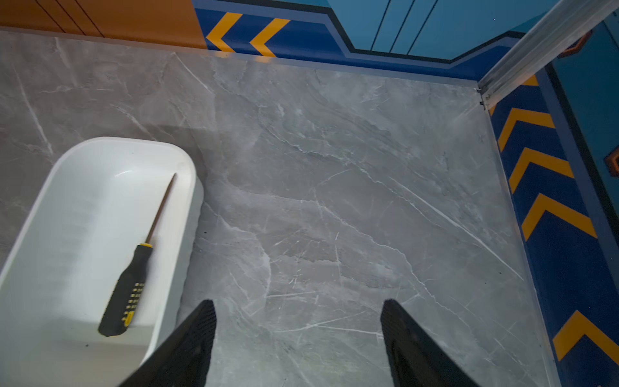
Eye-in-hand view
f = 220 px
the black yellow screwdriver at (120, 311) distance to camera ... 243 mm
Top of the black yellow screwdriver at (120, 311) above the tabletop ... 32 mm
